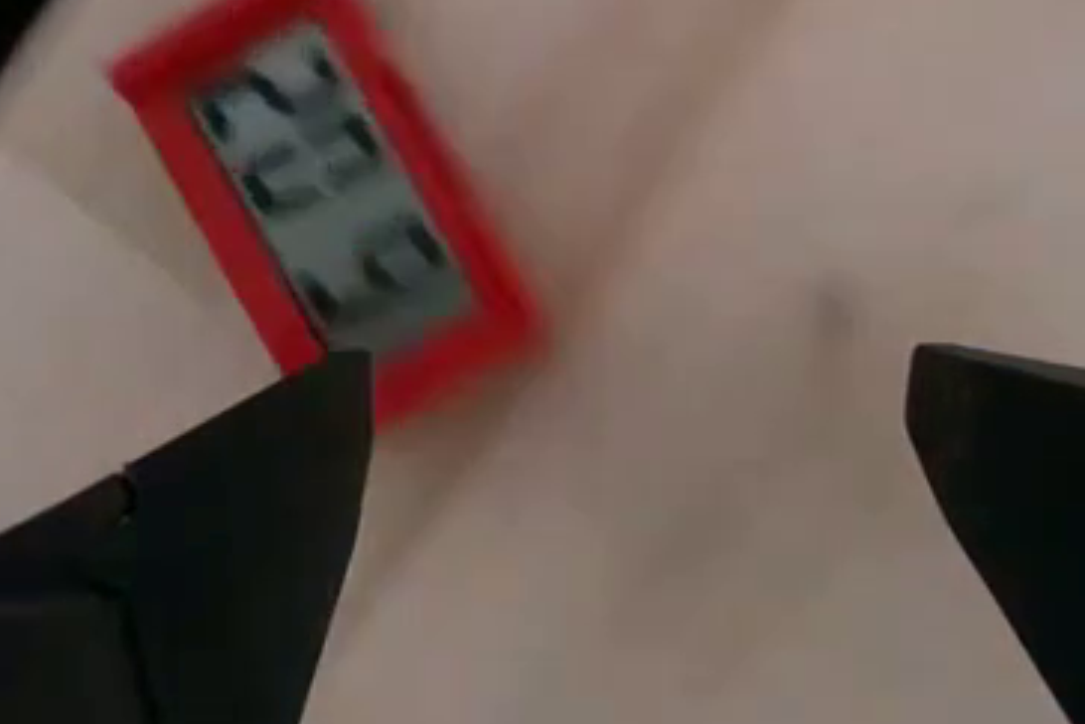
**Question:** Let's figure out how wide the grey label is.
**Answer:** 0.021 m

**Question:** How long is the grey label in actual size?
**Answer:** 0.046 m

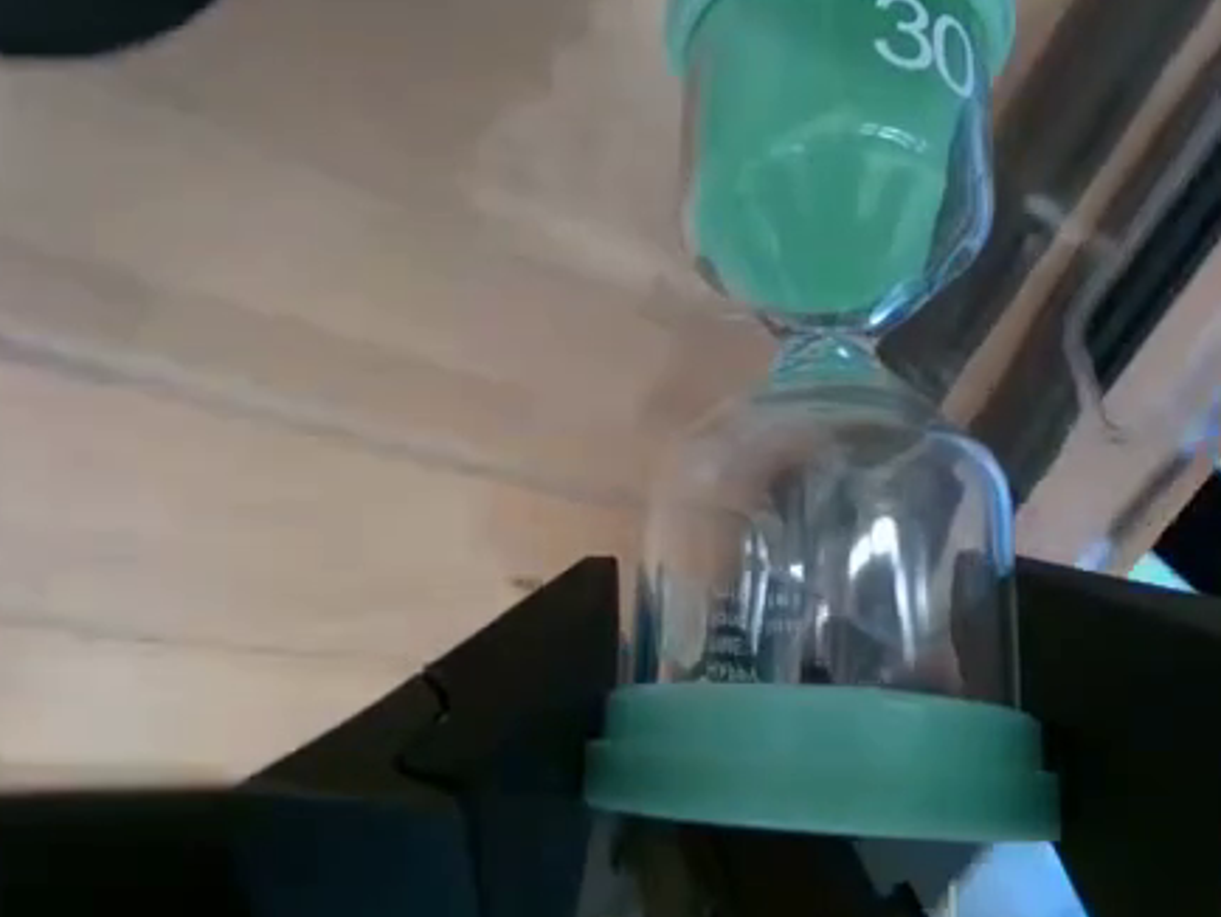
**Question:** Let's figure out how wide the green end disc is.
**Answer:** 0.011 m

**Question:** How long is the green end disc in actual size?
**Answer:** 0.040 m

